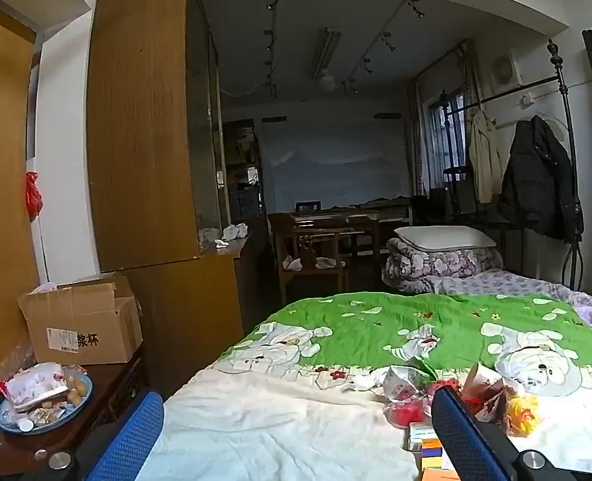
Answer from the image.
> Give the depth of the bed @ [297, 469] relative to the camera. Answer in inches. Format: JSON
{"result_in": 13.3}
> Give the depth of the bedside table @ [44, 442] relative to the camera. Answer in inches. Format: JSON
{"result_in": 18.9}
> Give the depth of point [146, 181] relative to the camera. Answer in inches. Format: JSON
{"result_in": 44.1}
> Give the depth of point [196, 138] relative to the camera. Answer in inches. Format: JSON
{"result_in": 50.9}
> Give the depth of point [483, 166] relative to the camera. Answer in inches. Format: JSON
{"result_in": 89.3}
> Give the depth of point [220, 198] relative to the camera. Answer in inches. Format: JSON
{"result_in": 74.8}
